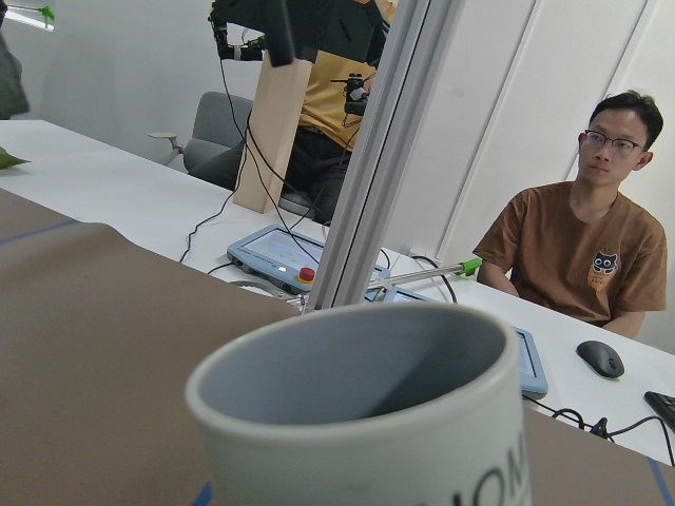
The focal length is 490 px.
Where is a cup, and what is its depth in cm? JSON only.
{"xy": [378, 405], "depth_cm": 16.3}
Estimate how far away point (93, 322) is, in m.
0.497
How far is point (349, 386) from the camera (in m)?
0.161
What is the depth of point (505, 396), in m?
0.107
